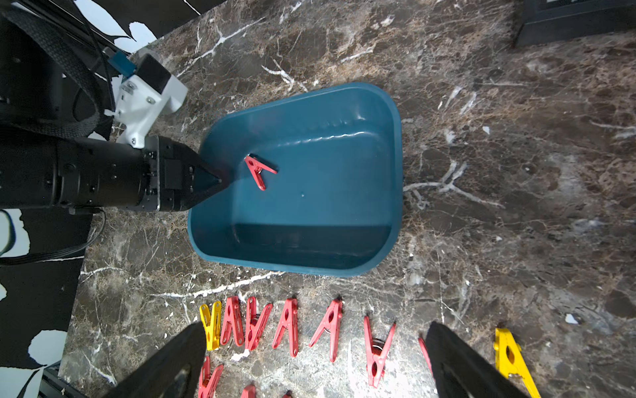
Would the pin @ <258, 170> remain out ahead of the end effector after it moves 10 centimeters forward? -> Yes.
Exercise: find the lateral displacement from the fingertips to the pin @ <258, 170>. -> 8.1 centimeters left.
